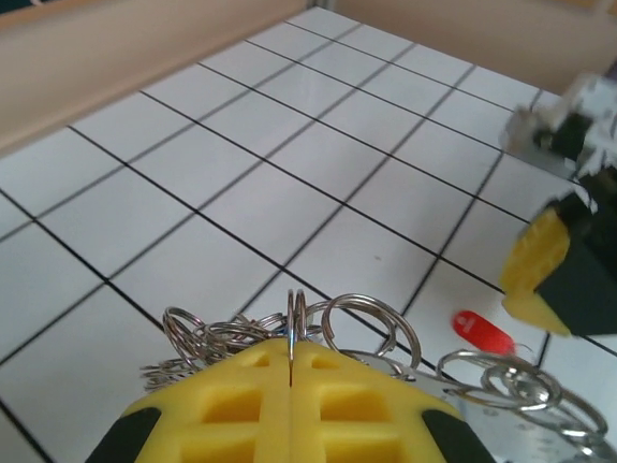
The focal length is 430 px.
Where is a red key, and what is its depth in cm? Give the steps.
Location: (470, 326)
Endpoints: (476, 346), (491, 323)
Span in the image = sqrt((491 - 476)^2 + (346 - 323)^2) = 27 px
Physical span ≈ 2.1 cm
Distance = focal length * physical span / span in the image = 430 * 2.1 / 27 = 33.4 cm
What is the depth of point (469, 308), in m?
0.343
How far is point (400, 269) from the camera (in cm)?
36.6
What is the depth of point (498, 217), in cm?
41.9
